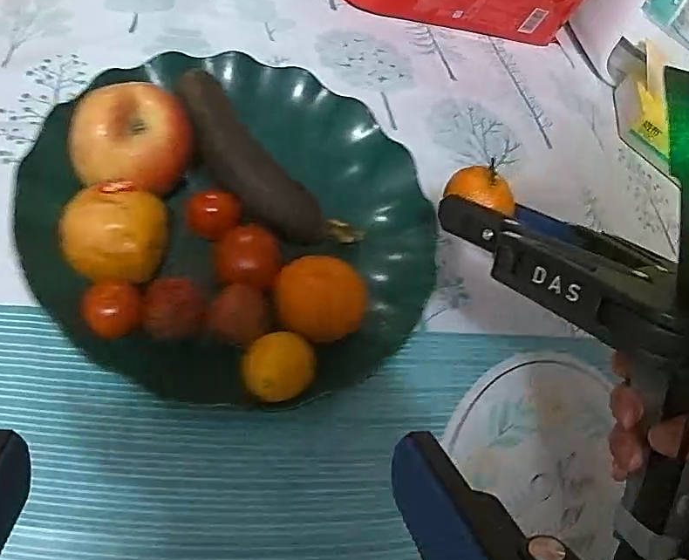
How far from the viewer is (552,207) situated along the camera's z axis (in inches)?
16.54

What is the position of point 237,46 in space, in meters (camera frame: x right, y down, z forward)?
(-0.076, -0.185, 0.390)

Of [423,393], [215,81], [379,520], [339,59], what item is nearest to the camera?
[379,520]

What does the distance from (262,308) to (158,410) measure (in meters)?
0.071

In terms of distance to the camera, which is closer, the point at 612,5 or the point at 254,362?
the point at 254,362

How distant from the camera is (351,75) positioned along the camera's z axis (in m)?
0.414

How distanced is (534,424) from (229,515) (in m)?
0.193

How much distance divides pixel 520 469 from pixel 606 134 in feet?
1.290

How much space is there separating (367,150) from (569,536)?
27.8 centimetres

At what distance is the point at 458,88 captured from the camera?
45.7 cm

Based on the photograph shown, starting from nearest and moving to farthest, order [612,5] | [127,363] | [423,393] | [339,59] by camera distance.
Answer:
[127,363], [423,393], [339,59], [612,5]

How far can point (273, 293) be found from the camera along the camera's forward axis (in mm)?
264

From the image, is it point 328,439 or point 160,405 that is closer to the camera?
point 160,405

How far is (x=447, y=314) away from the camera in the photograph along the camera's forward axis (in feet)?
1.080

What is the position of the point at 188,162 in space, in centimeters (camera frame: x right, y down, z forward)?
(-8.3, -6.5, 28.0)

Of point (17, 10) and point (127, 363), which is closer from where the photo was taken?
point (127, 363)

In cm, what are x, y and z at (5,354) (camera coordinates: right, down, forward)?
(-16.6, 3.7, 22.5)

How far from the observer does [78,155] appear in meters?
0.243

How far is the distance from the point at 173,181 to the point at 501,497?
256mm

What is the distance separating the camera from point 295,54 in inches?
16.00

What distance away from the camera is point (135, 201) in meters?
0.230

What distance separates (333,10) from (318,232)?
0.919ft

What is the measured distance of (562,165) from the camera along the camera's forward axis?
1.502 feet
